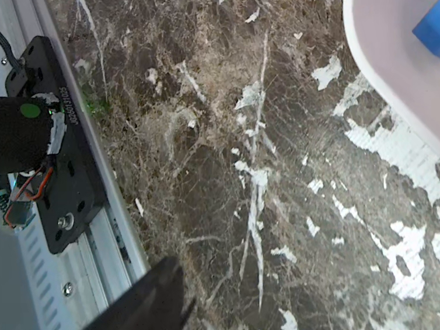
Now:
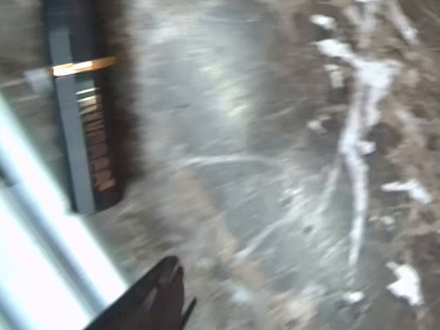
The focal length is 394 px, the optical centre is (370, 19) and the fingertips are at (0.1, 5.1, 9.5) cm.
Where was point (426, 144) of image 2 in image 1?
[289, 220]
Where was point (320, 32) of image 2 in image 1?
[235, 158]
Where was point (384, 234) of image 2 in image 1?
[274, 286]
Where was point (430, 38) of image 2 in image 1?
[283, 150]
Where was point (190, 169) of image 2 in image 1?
[187, 246]
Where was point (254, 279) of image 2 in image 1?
[214, 319]
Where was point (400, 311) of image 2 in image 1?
out of view
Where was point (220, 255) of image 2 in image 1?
[200, 301]
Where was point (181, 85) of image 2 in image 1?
[183, 198]
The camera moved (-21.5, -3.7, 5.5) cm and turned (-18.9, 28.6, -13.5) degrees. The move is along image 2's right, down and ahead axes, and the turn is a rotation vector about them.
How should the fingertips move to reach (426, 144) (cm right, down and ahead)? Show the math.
Same point in image 1: (289, 220)
Lens distortion: small
Without the rotation = (289, 220) rotated by (18.9, -28.6, 13.5) degrees = (20, 54)
Shift in x = 20 − 426 = -406 px
Pixels from centre = 20 − 370 = -350 px
Depth = (focal length × move right − pixels from centre × move ahead) ÷ shift = (394 × (-21.5) − (-350) × 5.5) ÷ (-406) = (-8471 − (-1925)) ÷ (-406) = -6546 ÷ (-406) = 16.1 cm
Right of the camera ≈ 2.3 cm
Down from the camera ≈ 4.8 cm
From the fingertips = (right, down, depth) − fingertips = (2.3, 4.8, 16.1) − (0.1, 5.1, 9.5) = (2.2, -0.3, 6.6) cm
Would closing now pinch that exact spot? no
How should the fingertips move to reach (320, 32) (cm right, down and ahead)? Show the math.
Same point in image 1: (235, 158)
Lens distortion: small
Without the rotation = (235, 158) rotated by (18.9, -28.6, 13.5) degrees = (-68, -27)
Shift in x = -68 − 320 = -388 px
Pixels from centre = -68 − 370 = -438 px
Depth = (focal length × move right − pixels from centre × move ahead) ÷ shift = (394 × (-21.5) − (-438) × 5.5) ÷ (-388) = (-8471 − (-2409)) ÷ (-388) = -6062 ÷ (-388) = 15.6 cm
Right of the camera = (x − centre x) × depth ÷ focal length = (320 − 370) × 15.6 ÷ 394 = -2.0 cm
Down from the camera = (y − centre y) × depth ÷ focal length = (32 − 19) × 15.6 ÷ 394 = 0.5 cm
From the fingertips = (right, down, depth) − fingertips = (-2.0, 0.5, 15.6) − (0.1, 5.1, 9.5) = (-2.1, -4.6, 6.1) cm
Would closing now pinch that exact spot? no
